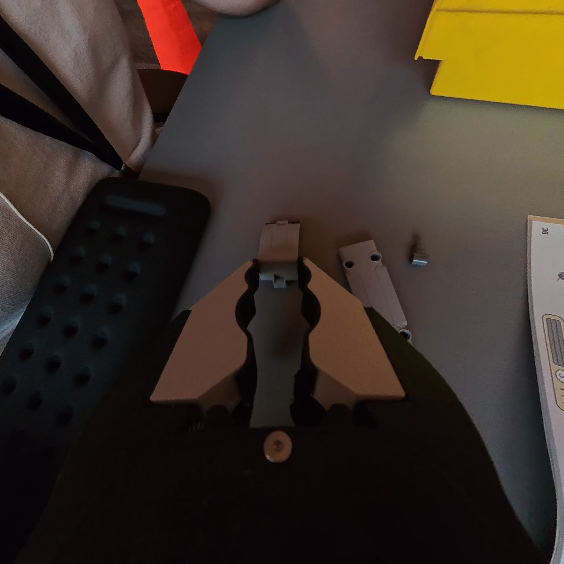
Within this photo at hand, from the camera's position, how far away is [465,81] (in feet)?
0.528

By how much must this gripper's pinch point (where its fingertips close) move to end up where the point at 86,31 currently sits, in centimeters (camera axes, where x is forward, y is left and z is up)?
(0.8, 13.1, 15.7)

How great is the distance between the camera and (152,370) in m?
0.071

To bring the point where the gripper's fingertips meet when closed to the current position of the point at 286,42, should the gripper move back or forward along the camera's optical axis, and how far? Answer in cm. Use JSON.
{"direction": "forward", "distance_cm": 6.5}

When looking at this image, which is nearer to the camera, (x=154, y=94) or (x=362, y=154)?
(x=362, y=154)

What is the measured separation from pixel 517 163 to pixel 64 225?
0.315 metres

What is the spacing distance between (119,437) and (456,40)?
0.809 feet

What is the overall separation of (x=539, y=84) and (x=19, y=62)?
1.012ft

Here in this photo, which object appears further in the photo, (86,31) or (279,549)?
(86,31)

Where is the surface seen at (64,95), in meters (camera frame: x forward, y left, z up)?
(0.151, 0.138, 0.119)

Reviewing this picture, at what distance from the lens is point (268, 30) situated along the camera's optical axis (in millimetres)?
226

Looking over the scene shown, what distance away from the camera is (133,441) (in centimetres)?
5.5

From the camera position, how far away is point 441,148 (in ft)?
0.544

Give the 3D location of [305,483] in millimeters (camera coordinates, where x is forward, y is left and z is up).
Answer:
(45, -5, -38)

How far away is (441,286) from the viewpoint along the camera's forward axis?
0.141m

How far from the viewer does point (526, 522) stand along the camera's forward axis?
0.108 meters

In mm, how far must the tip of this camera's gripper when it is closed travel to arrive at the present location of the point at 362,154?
104

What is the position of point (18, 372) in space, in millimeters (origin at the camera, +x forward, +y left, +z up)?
(145, 161, -55)

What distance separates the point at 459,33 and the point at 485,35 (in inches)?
0.53

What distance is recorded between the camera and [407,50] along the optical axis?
0.194 metres

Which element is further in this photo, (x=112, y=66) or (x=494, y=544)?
(x=112, y=66)

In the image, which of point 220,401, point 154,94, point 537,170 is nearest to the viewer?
point 220,401

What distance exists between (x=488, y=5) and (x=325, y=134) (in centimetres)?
10.1

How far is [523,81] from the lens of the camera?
151 millimetres

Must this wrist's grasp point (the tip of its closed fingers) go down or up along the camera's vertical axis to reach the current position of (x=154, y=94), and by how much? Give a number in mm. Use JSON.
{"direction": "up", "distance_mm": 263}

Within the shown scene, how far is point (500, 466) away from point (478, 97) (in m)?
0.228

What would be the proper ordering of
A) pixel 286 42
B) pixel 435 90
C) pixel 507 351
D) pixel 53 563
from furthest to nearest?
pixel 286 42, pixel 435 90, pixel 507 351, pixel 53 563
